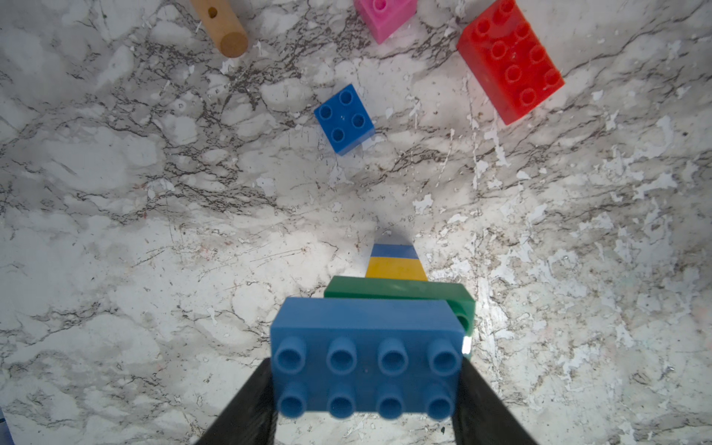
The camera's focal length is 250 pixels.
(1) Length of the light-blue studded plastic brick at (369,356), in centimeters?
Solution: around 5.8 centimeters
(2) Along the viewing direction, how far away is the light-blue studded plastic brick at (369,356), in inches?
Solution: That's 3.1 inches.
